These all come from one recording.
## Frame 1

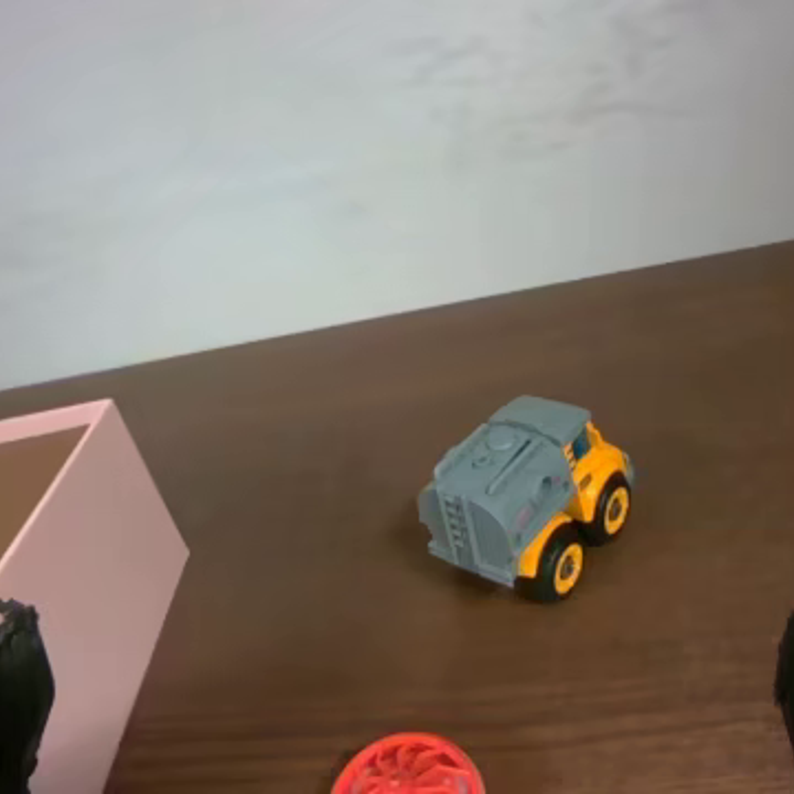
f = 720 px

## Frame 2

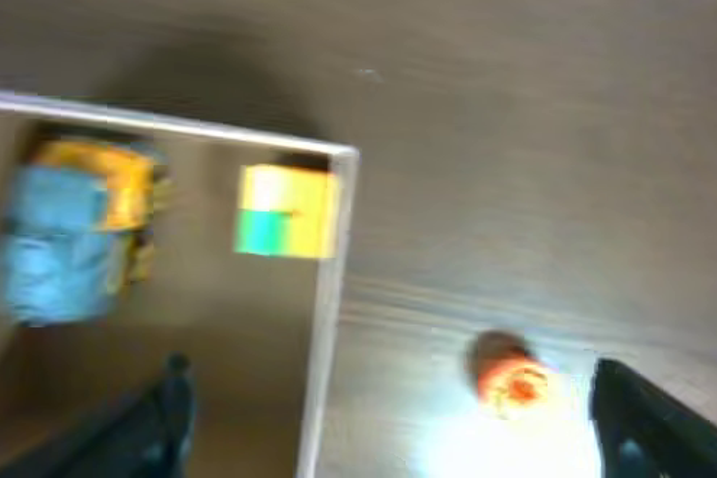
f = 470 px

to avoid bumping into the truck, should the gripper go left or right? right
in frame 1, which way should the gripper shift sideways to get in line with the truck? right
